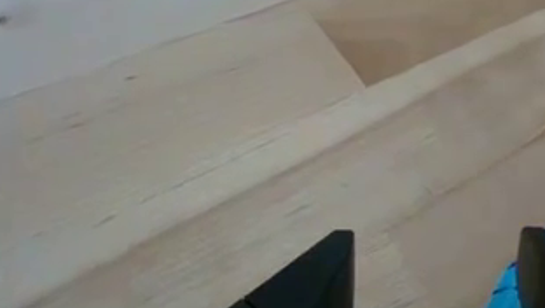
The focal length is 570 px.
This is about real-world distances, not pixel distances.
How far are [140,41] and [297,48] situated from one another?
2.00 inches

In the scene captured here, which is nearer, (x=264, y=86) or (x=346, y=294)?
(x=346, y=294)

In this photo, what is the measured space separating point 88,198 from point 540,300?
123mm

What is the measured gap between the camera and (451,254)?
0.156m

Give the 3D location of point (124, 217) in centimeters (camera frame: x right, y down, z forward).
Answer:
(-3.8, 1.7, 16.2)

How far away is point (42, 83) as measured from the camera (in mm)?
186

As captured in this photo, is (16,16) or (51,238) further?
(16,16)

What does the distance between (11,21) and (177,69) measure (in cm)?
5.5

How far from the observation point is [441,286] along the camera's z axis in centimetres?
15.1

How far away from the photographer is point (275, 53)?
0.636ft

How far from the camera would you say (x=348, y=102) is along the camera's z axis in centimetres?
18.4

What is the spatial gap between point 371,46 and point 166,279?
103mm

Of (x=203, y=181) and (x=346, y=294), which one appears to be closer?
(x=346, y=294)

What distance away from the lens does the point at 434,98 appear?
0.608 feet

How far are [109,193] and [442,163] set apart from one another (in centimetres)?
9.7

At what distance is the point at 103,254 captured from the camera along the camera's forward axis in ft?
0.514

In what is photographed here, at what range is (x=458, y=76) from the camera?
19.1cm

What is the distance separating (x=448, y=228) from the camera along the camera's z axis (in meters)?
0.160

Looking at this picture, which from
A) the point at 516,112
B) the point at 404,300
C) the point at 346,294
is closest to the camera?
the point at 346,294

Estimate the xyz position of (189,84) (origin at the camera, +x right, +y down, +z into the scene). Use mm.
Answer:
(-25, -22, 186)

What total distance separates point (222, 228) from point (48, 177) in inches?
1.95

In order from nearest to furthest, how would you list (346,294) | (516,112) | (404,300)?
(346,294)
(404,300)
(516,112)

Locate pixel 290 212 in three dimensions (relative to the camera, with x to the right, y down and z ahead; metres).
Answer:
(0.006, 0.017, 0.163)
